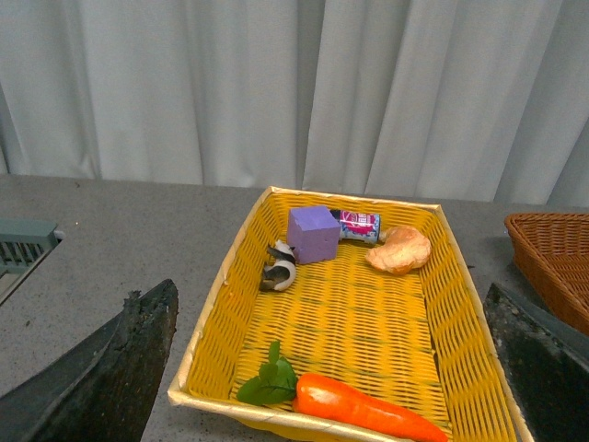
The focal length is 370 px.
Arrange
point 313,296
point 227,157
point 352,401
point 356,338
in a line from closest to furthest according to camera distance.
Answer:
point 352,401, point 356,338, point 313,296, point 227,157

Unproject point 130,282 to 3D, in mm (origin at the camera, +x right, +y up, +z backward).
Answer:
(-222, -75, -496)

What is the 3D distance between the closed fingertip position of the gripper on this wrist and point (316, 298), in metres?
0.386

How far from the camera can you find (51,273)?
0.505m

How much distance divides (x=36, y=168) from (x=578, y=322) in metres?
0.921

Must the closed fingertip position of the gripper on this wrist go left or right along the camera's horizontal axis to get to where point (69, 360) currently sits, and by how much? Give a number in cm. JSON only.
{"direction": "left", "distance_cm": 5.2}

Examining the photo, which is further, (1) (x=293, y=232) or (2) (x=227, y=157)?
(2) (x=227, y=157)

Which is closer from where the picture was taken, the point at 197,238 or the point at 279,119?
the point at 197,238

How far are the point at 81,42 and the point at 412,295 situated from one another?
2.169ft

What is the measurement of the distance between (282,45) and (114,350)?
0.598m

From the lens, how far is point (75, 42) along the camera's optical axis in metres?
0.611

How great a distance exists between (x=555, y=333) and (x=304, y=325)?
379 mm

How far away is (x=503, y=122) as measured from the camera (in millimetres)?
654

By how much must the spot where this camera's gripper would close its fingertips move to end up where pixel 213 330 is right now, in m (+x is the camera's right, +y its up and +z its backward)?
(-0.090, -0.083, -0.257)

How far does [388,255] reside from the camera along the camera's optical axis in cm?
49.8

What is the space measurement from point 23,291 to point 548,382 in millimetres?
570

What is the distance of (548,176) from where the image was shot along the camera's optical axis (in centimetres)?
71.8

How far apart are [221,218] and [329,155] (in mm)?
229

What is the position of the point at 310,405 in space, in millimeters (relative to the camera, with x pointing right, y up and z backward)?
(15, -159, -326)

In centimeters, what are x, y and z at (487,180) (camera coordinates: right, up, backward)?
(38.4, 9.1, -72.5)

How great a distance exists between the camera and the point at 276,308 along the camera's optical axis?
0.458m

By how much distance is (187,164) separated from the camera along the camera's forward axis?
0.709 meters

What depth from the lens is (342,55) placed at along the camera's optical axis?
22.77 inches

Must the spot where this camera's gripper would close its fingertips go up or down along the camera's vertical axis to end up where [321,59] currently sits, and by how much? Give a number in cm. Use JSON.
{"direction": "up", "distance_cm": 28.1}

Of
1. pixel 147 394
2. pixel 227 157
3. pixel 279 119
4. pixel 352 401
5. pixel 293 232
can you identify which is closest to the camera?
pixel 147 394

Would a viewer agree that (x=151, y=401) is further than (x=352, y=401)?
No

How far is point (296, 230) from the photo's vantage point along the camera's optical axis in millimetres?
514
